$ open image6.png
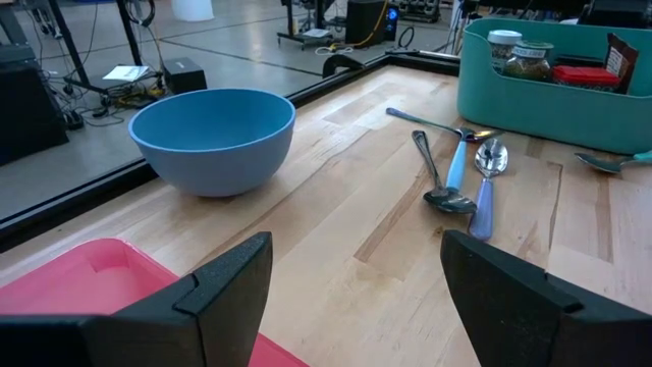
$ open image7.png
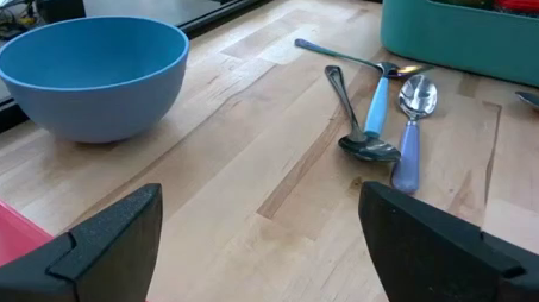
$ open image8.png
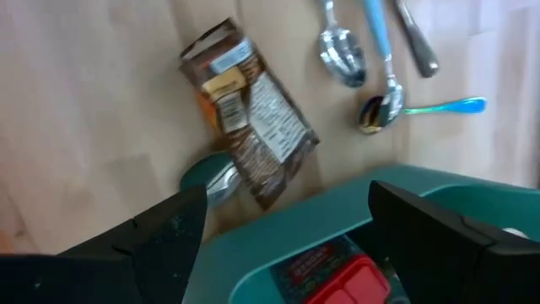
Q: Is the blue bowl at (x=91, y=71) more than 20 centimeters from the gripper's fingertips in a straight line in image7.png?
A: Yep.
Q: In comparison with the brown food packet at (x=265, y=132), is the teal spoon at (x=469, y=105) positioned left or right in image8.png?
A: right
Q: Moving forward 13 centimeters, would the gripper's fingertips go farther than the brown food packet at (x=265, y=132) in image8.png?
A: Yep.
